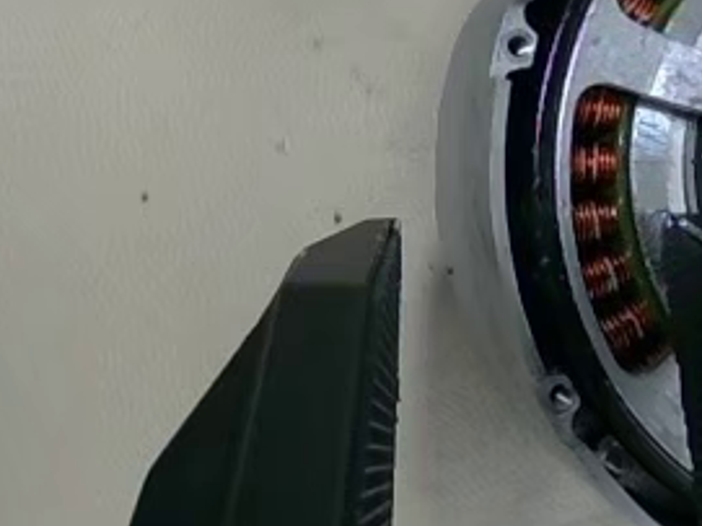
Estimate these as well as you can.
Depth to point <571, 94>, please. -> around 99mm
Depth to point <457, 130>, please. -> around 111mm
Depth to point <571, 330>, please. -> around 102mm
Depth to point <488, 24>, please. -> around 105mm
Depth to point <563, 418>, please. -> around 100mm
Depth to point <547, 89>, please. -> around 99mm
